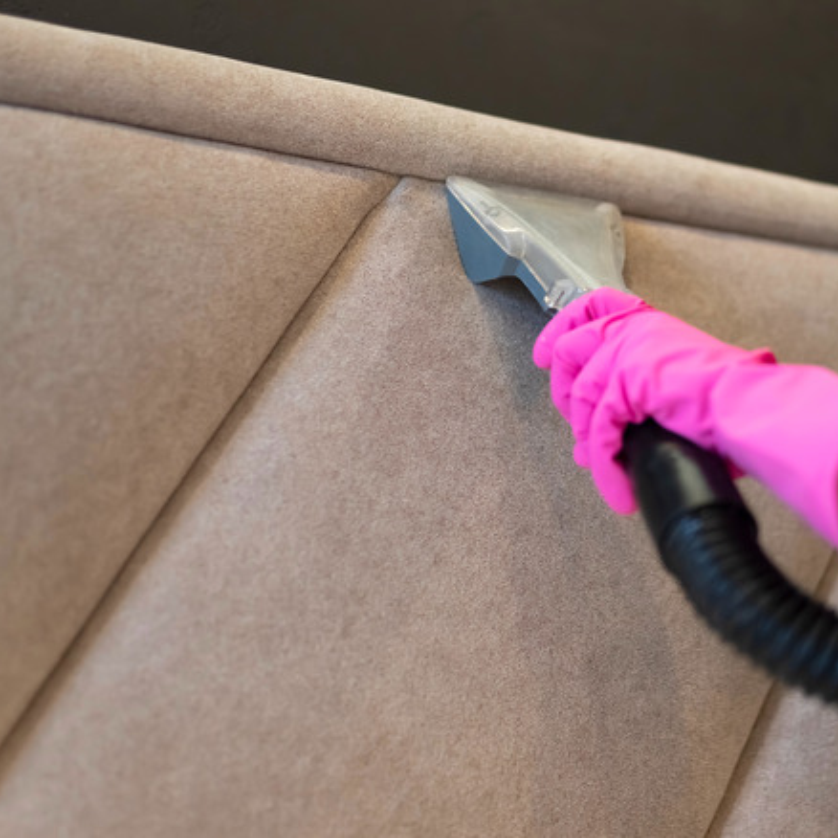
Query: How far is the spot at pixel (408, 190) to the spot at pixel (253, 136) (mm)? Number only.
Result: 104
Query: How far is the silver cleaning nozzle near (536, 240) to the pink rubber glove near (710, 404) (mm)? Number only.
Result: 225
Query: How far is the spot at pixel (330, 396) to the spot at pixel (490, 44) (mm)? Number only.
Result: 373
